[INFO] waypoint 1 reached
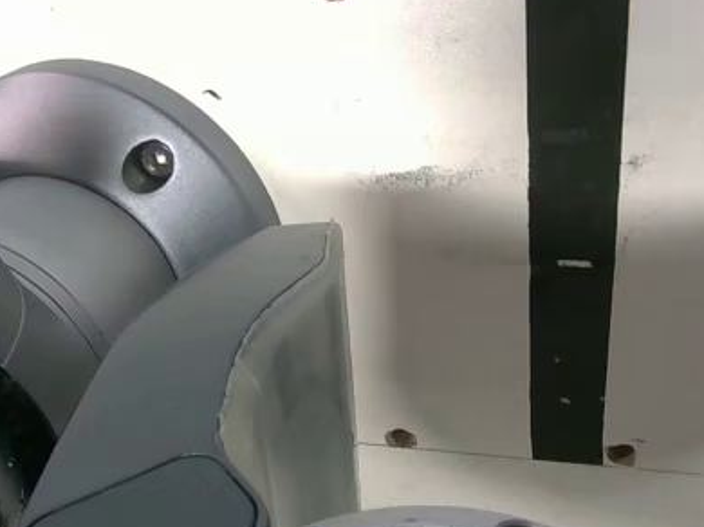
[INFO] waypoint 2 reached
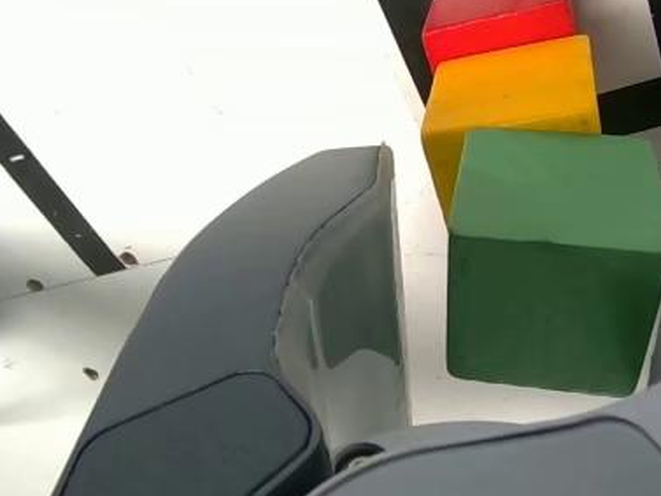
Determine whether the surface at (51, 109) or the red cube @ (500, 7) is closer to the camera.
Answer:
The nearer one is the red cube @ (500, 7).
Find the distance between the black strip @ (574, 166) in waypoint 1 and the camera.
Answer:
It's roughly 16.1 cm from the lens.
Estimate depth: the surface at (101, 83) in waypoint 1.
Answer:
It's roughly 17.0 cm from the lens.
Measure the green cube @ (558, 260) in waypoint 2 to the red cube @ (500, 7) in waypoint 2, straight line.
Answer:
Best guess: 9.3 cm.
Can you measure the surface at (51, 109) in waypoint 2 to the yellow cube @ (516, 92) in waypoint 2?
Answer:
Just about 20.1 cm.
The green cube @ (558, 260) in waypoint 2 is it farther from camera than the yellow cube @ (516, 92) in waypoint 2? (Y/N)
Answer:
N
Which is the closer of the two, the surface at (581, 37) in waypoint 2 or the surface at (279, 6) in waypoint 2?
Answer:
The surface at (581, 37) in waypoint 2, it seems.
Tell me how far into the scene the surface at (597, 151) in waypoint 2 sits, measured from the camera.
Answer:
Estimated at 13.3 cm.
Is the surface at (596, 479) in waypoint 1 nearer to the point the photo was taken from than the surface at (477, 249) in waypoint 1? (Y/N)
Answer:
N
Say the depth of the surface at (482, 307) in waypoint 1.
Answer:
Its depth is about 18.7 cm.
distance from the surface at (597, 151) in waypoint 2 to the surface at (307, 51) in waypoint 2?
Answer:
~13.1 cm
